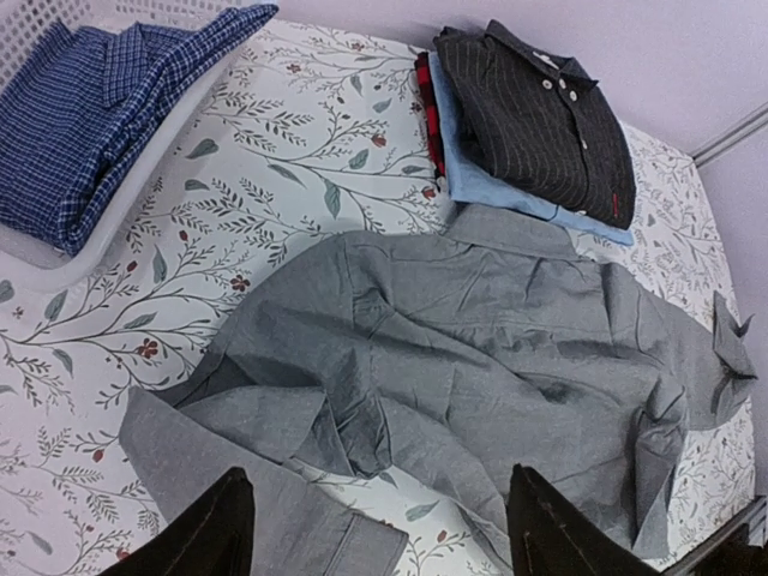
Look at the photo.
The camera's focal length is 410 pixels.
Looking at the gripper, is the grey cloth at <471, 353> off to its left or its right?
right

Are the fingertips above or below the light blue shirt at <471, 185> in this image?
below

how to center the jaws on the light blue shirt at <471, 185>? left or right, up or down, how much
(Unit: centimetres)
right: 8.3 cm, then up: 1.1 cm

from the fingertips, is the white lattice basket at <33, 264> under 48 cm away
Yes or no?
yes

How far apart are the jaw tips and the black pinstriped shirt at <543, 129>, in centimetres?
37.4 cm

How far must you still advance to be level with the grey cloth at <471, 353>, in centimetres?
21.3 cm

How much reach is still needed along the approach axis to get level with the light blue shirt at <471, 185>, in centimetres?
30.7 cm

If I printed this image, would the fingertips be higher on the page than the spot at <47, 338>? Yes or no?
no

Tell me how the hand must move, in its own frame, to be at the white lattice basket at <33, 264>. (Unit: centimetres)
left: 19.8 cm, then up: 2.1 cm, then forward: 9.9 cm

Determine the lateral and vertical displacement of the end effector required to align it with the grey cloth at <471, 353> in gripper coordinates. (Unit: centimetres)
right: 7.4 cm, then down: 10.9 cm

